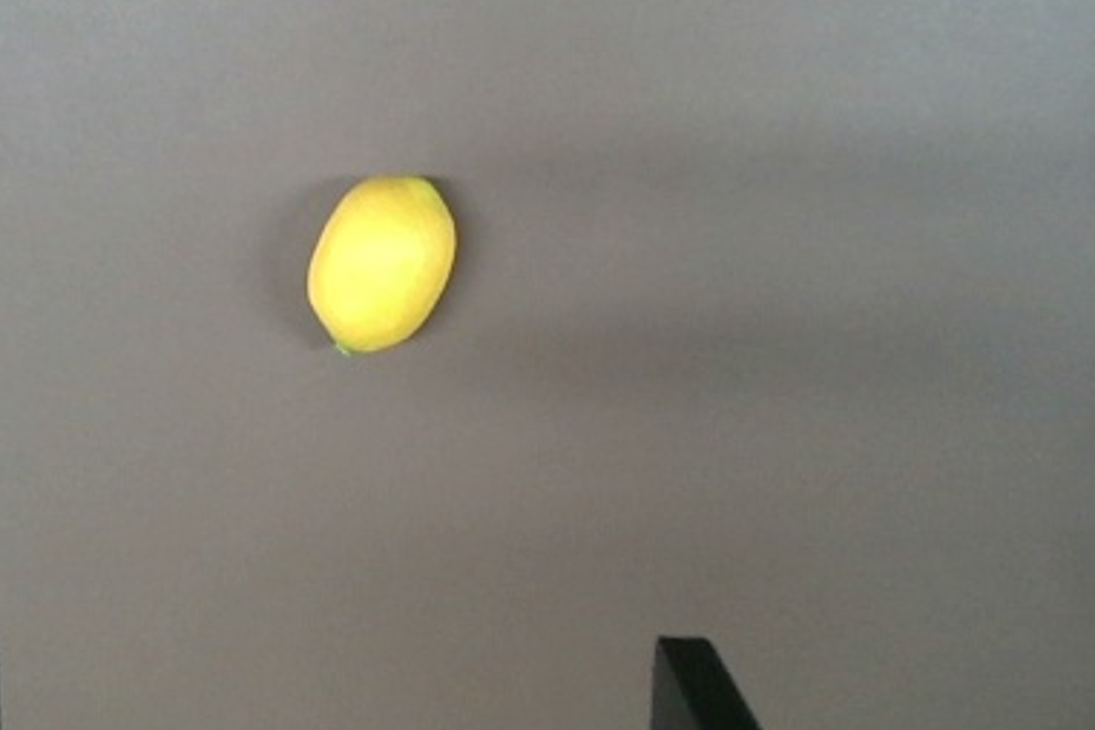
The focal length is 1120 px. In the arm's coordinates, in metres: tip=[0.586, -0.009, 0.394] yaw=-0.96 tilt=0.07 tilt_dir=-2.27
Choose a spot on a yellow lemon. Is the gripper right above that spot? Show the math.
Yellow lemon: pixel (380, 265)
Where the gripper would land: (360, 291)
Gap right in the picture ~ 0.009 m
Gap up in the picture ~ 0.012 m
Picture right, in the arm's axes = (cos(yaw), sin(yaw)) = (cos(-0.96), sin(-0.96)) = (0.574, -0.819)
Picture up, in the arm's axes = (-sin(yaw), cos(yaw)) = (0.819, 0.574)
Move = gap right * picture right + gap up * picture up = 0.009 * (0.574, -0.819) + 0.012 * (0.819, 0.574) = (0.015, 0.000) m
Goal = tip + move = (0.586, -0.009) + (0.015, 0.000) = (0.601, -0.009) m
Length of the move = sqrt(0.015**2 + 0.000**2) = 0.015 m
Lined up (within 0.02 m)? 0.015 < 0.02, so yes
